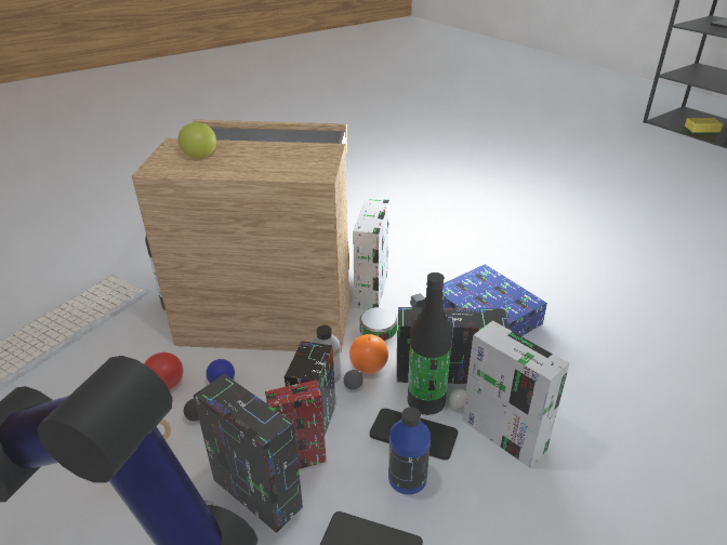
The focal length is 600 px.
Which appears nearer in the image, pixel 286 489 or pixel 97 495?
pixel 286 489

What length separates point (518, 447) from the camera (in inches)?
41.22

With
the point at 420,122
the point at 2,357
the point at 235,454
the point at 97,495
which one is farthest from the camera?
the point at 420,122

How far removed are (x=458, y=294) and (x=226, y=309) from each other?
51.7cm

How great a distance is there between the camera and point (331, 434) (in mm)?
1117

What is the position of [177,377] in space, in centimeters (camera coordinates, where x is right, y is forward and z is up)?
(-36.7, 119.2, -20.9)

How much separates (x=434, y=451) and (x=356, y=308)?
45.2 centimetres

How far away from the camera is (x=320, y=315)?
48.87 inches

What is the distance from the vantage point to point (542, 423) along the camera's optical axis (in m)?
0.987

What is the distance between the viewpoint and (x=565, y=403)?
117.1cm

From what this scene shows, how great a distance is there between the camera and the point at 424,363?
3.538 feet

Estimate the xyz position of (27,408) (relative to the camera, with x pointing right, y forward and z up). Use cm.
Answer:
(-37.4, 67.4, -15.1)

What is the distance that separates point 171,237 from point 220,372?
0.922 ft

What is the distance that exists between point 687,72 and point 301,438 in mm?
2217

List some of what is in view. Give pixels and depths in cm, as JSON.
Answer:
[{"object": "bottle", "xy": [430, 351], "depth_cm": 105.9}, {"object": "can", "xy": [379, 323], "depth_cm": 132.6}, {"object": "ball", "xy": [353, 380], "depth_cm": 118.6}]

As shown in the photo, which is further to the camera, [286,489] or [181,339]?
[181,339]

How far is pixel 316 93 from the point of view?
274.3cm

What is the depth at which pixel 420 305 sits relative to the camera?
141.4cm
